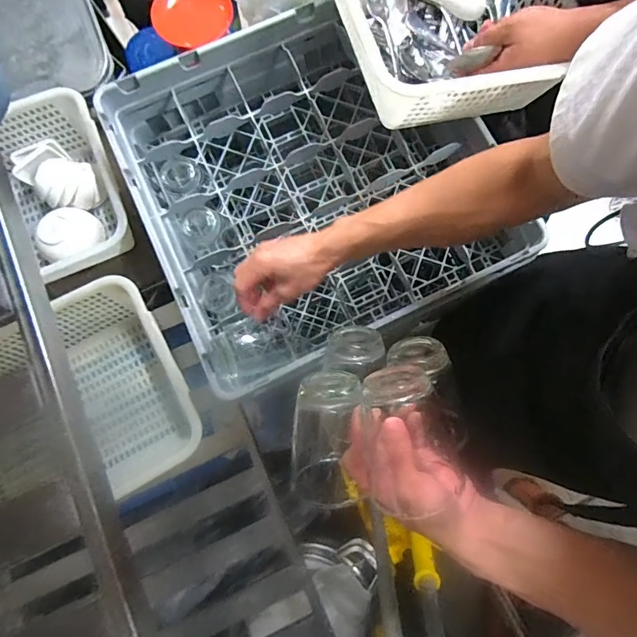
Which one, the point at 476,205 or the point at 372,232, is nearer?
the point at 476,205

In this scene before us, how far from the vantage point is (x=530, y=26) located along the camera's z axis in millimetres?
437

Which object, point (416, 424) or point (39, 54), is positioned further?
point (39, 54)

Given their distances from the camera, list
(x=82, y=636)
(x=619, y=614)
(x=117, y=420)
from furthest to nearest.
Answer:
(x=117, y=420) → (x=619, y=614) → (x=82, y=636)

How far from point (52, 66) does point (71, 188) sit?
283 millimetres

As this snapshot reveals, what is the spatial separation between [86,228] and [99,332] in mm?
188

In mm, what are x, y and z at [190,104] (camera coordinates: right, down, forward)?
(-211, -360, 702)

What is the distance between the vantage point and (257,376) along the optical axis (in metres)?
0.560

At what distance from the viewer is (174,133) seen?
0.734 m

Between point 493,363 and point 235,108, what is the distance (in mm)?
606

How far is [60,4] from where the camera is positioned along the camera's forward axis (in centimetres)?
83.9

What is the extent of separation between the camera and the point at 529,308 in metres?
0.508

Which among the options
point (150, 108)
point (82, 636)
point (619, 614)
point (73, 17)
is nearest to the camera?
point (82, 636)

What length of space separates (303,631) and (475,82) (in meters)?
0.870

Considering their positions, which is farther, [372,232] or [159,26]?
[159,26]

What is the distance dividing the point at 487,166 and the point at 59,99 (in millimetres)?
733

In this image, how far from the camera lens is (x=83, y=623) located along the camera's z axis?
0.966 ft

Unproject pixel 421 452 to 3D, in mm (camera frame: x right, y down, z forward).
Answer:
(98, 124, 388)

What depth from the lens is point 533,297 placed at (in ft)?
1.668

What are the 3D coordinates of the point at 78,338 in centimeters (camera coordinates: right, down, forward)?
(-41.2, 3.2, 76.8)

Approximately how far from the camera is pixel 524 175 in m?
0.360

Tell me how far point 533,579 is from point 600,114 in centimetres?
35.8

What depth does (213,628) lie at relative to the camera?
737 millimetres
